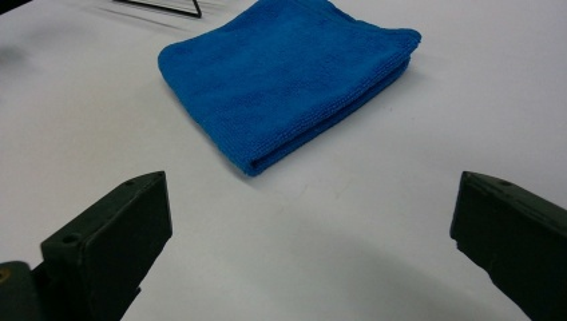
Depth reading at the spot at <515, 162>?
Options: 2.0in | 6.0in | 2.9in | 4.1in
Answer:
6.0in
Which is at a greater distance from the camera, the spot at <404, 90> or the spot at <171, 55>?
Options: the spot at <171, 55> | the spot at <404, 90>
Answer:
the spot at <171, 55>
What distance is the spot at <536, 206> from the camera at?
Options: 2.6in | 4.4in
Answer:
2.6in
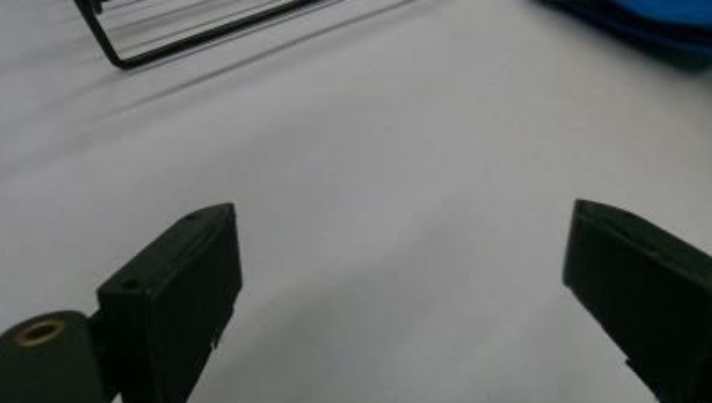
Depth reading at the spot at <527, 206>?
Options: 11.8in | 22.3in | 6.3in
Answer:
6.3in
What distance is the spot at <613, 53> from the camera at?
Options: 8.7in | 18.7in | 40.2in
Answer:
8.7in
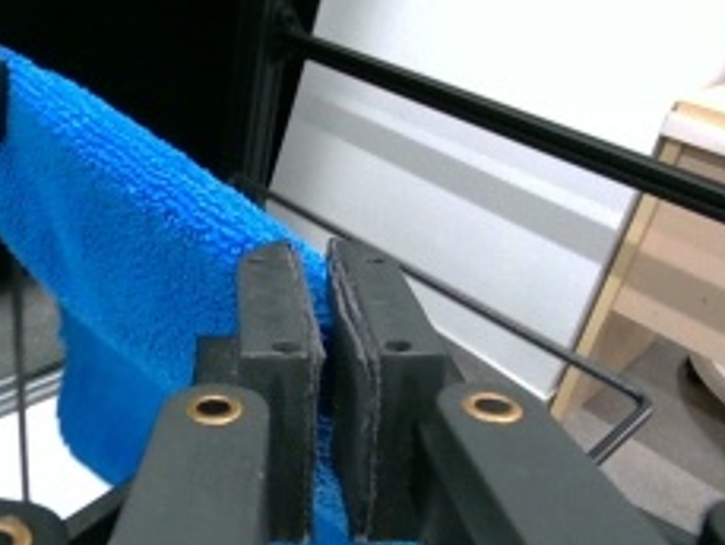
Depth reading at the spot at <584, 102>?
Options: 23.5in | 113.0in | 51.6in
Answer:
51.6in
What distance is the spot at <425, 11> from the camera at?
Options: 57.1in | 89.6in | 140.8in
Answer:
57.1in
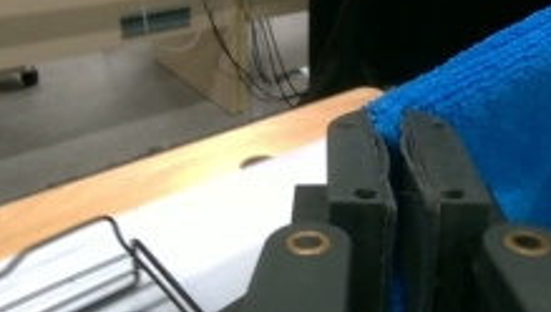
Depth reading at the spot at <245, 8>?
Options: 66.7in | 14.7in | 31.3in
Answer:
66.7in
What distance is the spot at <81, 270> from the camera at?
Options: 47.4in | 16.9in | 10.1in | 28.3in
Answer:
16.9in
